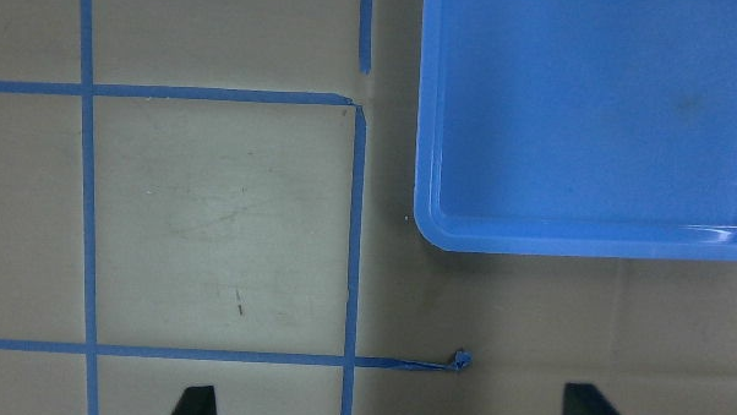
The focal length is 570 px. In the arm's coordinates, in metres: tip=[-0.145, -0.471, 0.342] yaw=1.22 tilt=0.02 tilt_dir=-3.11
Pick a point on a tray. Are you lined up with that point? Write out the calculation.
Tray: pixel (577, 86)
Spot straight below the gripper: (368, 214)
Error right in the image ≈ 0.182 m
Error up in the image ≈ 0.110 m
Image right, in the arm's axes = (cos(yaw), sin(yaw)) = (cos(1.22), sin(1.22)) = (0.344, 0.939)
Image up, in the arm's axes = (-sin(yaw), cos(yaw)) = (-0.939, 0.344)
Move = error right · image right + error up · image up = 0.182 · (0.344, 0.939) + 0.110 · (-0.939, 0.344) = (-0.041, 0.209) m
Goal = tip + move = (-0.145, -0.471) + (-0.041, 0.209) = (-0.186, -0.262) m
Length of the move = √((-0.041)² + 0.209²) = 0.213 m
Lined up (within 0.02 m)? 0.213 ≥ 0.02, so no
